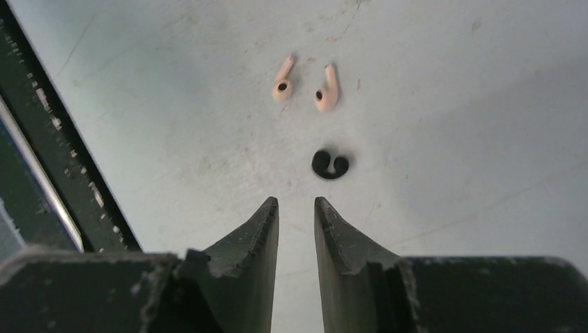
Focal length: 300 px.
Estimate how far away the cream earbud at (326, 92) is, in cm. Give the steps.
Physical span ~ 3.0 cm
Opposite edges: (326, 66), (326, 110)
Span in pixels = 110 - 66 = 44 px
Distance from the camera = focal length * physical span / span in pixels = 300 * 3.0 / 44 = 20.5 cm
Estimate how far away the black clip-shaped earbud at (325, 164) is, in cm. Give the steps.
Physical span ~ 2.6 cm
Opposite edges: (312, 160), (346, 171)
Span in pixels = sqrt((346 - 312)**2 + (171 - 160)**2) = 36 px
Distance from the camera = focal length * physical span / span in pixels = 300 * 2.6 / 36 = 21.7 cm
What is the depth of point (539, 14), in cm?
17.3
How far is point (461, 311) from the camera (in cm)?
3.0
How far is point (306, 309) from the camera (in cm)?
26.2
